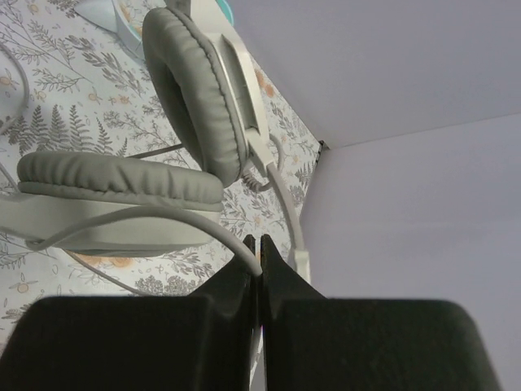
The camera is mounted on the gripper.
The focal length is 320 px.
Does the padded ear cup near 78,175 surpass 9.3 millimeters in width? Answer: Yes.
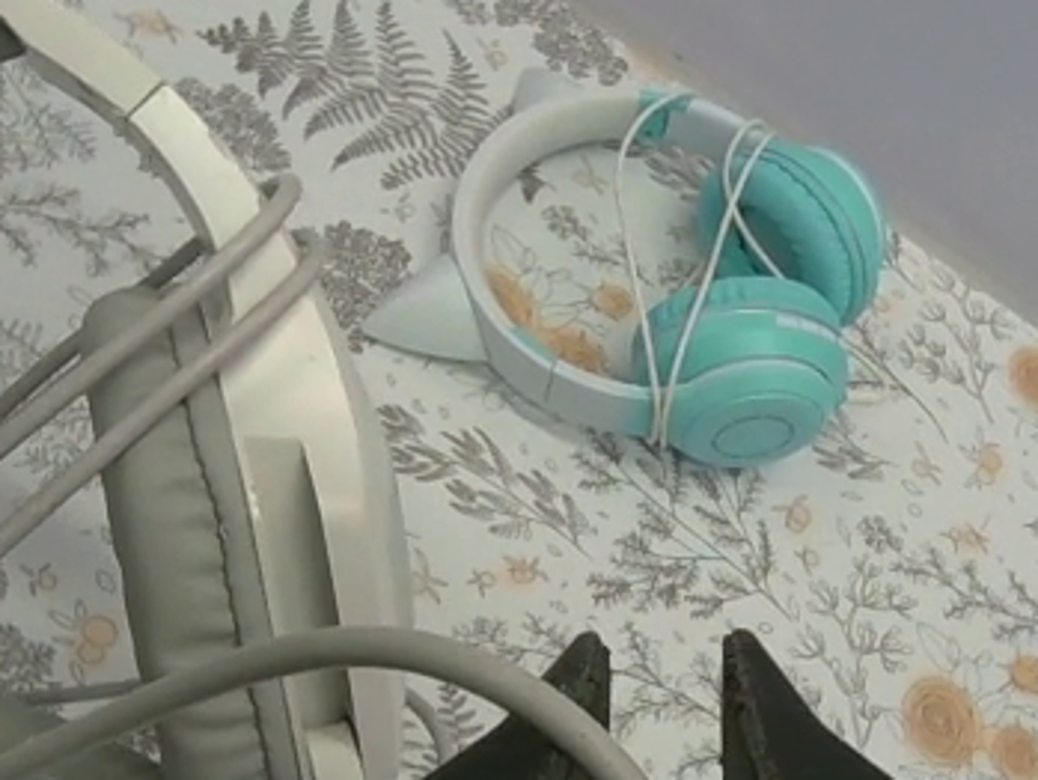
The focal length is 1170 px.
Does the teal headphones surpass 200 millimeters in width? Answer: No.
